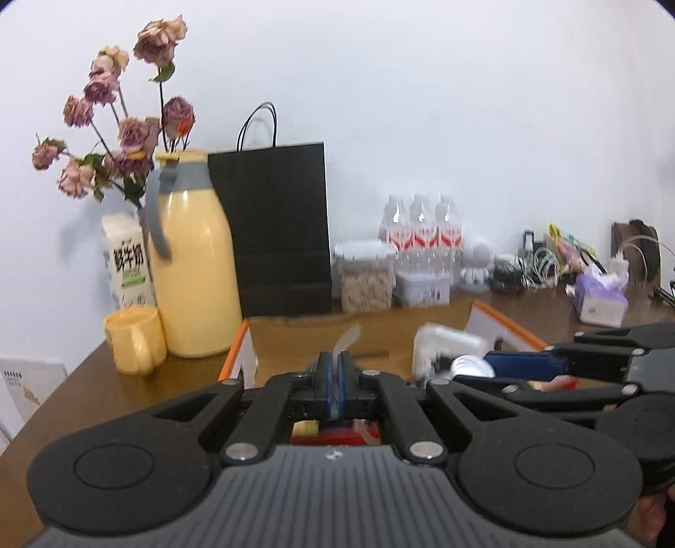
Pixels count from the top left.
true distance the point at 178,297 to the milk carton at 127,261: 16.1 cm.
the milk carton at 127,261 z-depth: 47.0 cm.
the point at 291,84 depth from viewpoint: 58.9 cm.
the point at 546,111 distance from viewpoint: 67.4 cm.
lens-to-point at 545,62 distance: 63.0 cm.
